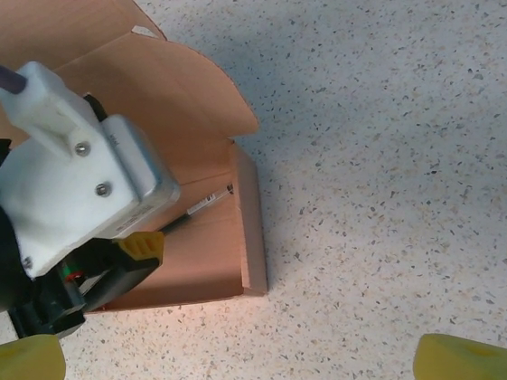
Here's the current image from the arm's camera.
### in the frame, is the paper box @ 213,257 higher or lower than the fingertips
higher

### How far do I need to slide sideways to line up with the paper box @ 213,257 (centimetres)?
1.7 left

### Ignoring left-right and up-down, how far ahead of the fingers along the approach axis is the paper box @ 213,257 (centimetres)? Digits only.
16.5

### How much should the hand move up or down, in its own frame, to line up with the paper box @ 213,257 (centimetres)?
7.5 down

